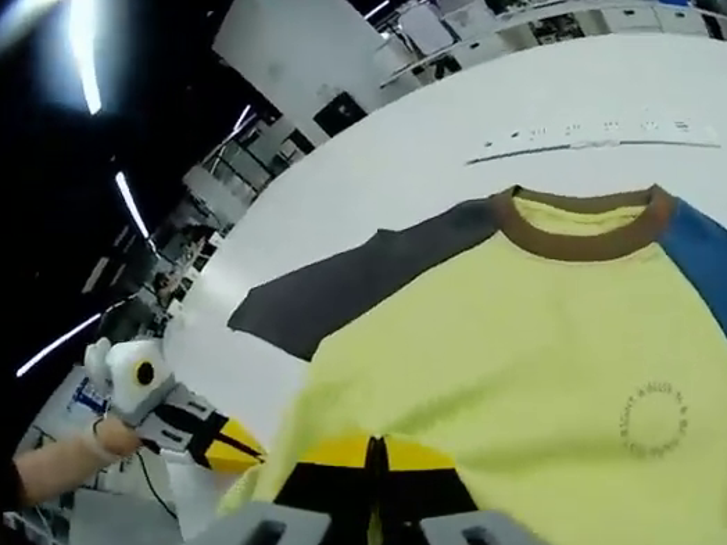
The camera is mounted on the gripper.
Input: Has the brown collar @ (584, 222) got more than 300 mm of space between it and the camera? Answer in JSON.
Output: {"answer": false}
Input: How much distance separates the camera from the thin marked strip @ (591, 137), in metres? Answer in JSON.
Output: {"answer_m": 0.189}
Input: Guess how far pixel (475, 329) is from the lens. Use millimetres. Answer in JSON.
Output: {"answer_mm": 158}
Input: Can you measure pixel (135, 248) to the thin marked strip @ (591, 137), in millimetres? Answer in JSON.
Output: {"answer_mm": 6171}
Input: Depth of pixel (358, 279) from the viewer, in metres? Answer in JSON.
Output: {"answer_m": 0.286}
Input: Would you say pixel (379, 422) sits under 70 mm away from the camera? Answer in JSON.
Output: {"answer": false}
